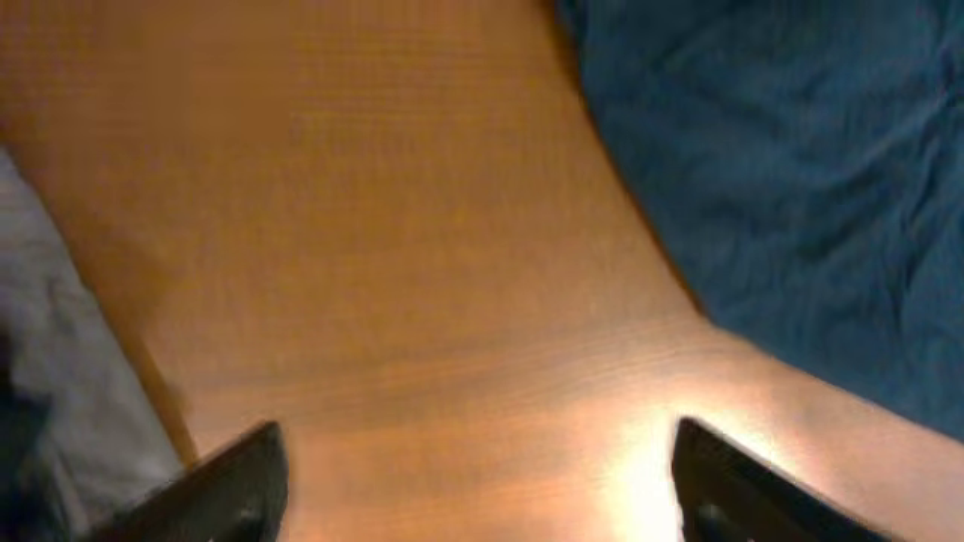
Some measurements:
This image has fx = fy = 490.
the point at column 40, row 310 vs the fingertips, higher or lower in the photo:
higher
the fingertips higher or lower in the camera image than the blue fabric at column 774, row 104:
lower
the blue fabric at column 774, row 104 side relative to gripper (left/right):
right
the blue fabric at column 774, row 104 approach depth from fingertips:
25.0 centimetres
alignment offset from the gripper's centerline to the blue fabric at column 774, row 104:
right 18.3 centimetres, up 3.3 centimetres
